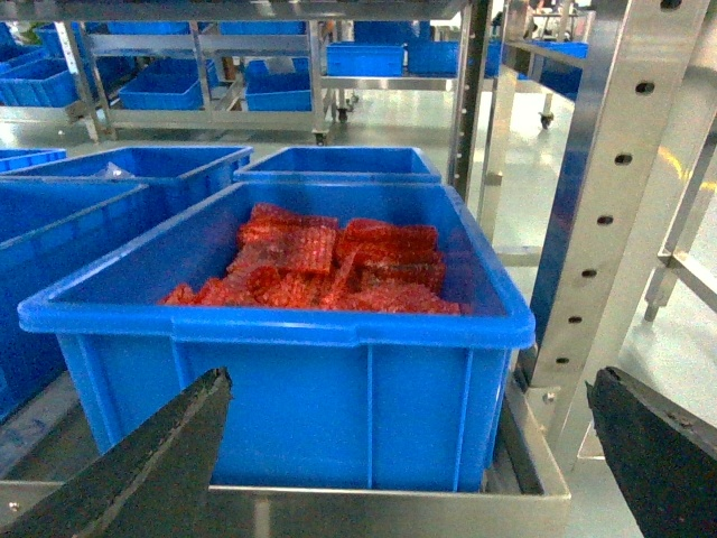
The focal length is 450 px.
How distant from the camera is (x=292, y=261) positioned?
1.945 ft

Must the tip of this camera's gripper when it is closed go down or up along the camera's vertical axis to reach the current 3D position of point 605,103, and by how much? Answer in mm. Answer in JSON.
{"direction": "up", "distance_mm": 147}

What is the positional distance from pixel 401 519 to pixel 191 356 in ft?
0.665

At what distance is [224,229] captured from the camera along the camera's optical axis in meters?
0.634

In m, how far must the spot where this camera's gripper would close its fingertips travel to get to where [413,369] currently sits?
0.206

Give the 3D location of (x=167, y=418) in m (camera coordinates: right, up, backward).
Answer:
(-0.035, -0.024, -0.078)

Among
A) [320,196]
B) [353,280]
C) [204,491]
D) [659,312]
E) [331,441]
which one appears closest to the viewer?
[204,491]

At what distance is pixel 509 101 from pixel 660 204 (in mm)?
629

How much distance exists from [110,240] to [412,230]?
427 mm

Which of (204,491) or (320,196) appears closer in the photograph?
(204,491)

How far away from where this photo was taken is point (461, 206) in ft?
1.921

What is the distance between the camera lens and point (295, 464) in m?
0.350

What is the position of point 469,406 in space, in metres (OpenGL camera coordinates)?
(0.073, -0.090, -0.316)

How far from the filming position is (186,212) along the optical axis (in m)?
0.542

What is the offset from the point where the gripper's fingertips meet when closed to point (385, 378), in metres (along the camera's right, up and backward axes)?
(0.005, -0.045, -0.205)

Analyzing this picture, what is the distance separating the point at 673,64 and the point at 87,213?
62.4 centimetres

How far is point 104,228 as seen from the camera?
60.9 cm

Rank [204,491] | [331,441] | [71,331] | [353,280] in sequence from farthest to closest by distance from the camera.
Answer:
[353,280], [331,441], [71,331], [204,491]

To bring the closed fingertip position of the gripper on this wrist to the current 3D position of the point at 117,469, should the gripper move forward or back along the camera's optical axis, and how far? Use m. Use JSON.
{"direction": "back", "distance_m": 0.034}

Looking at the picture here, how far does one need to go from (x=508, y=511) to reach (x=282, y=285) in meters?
0.323

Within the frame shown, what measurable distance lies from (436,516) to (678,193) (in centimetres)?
32.5

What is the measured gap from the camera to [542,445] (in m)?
0.388

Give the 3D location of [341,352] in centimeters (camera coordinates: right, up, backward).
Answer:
(-1.6, -4.9, -29.8)

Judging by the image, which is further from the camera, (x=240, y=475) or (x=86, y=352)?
(x=240, y=475)

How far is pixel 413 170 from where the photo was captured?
1092 millimetres

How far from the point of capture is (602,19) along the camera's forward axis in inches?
12.40
